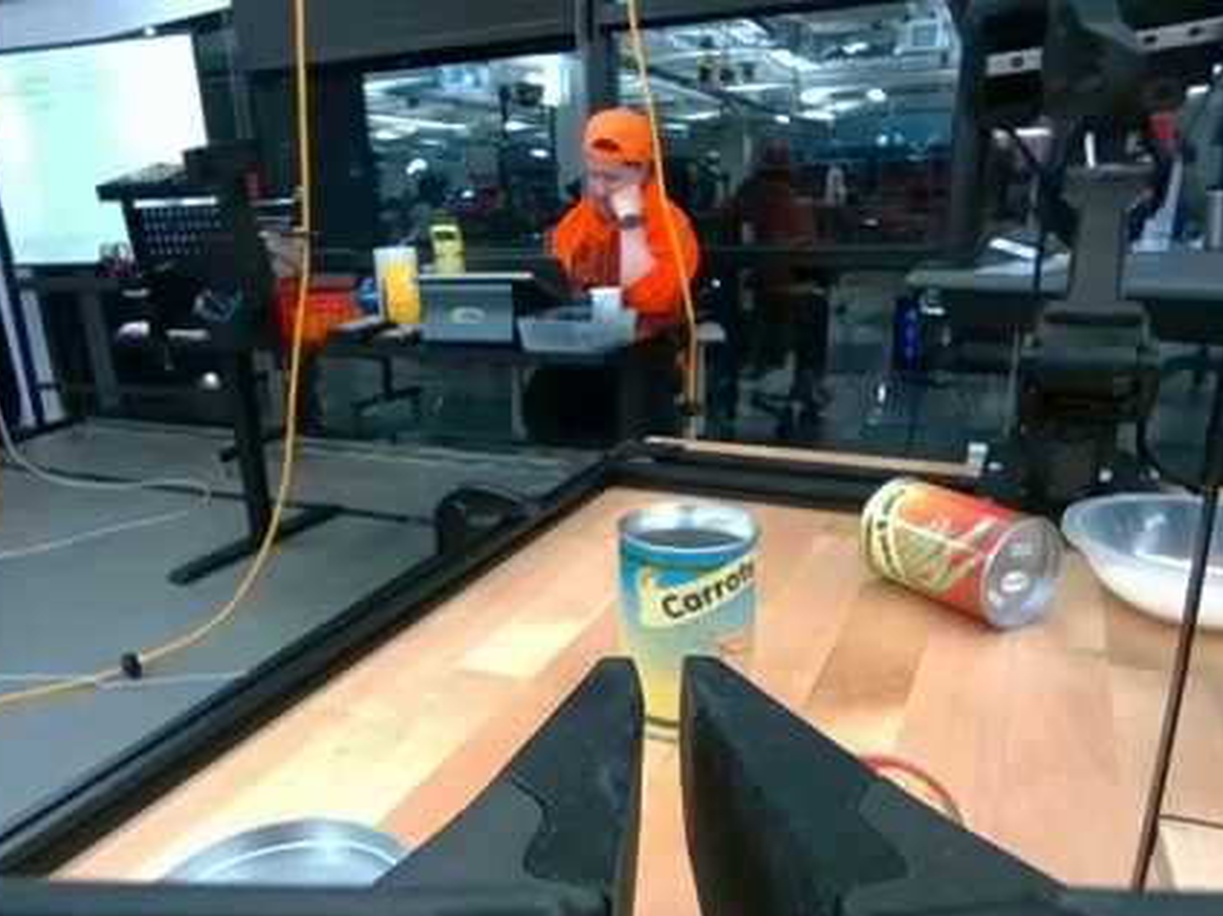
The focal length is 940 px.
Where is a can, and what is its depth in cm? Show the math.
Location: (946, 544)
Edge pixels: (862, 523), (1052, 583)
Size in pixels = sqrt((1052 - 862)^2 + (583 - 523)^2) = 199 px
True size ≈ 11.6 cm
Depth = focal length * true size / size in pixels = 940 * 11.6 / 199 = 54.8 cm
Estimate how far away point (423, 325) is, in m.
2.26
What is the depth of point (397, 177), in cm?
380.6
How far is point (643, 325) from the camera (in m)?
2.17
